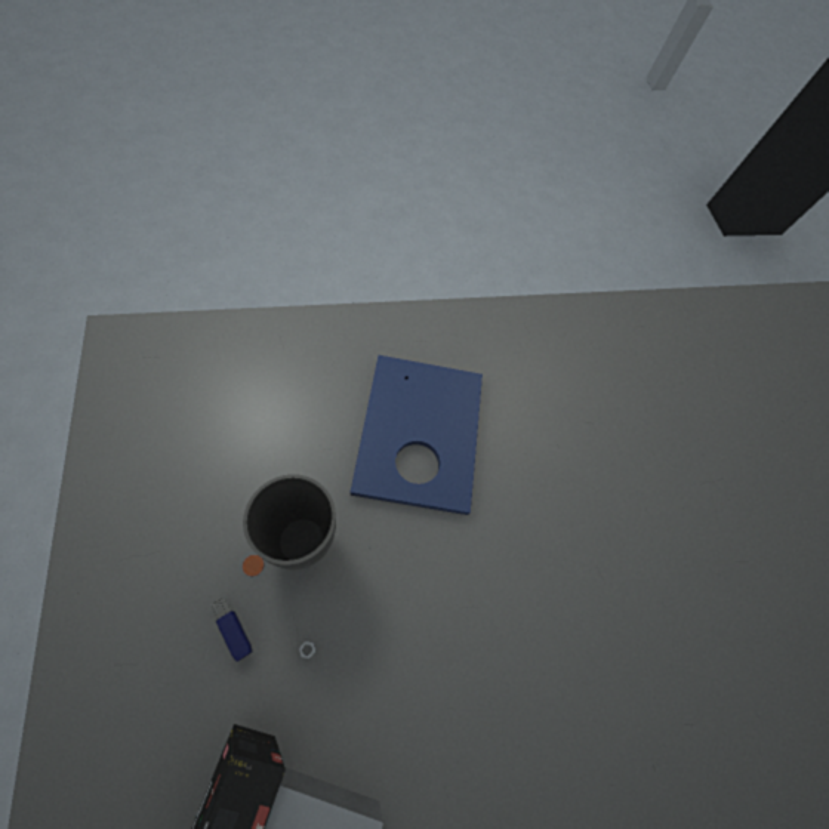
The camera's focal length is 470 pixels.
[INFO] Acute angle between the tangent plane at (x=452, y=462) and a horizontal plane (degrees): 0
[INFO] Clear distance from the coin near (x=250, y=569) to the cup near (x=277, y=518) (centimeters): 1.6
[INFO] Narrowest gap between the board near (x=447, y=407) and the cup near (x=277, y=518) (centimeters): 3.9
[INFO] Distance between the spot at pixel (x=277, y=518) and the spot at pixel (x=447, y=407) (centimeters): 22.0
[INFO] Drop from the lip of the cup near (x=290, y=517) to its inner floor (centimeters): 10.2
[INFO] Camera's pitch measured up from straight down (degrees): 26
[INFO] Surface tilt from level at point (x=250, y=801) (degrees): 14
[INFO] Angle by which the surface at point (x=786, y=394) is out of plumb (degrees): 90
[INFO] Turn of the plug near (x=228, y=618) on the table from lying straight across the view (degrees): 56
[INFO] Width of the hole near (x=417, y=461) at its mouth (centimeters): 4.9
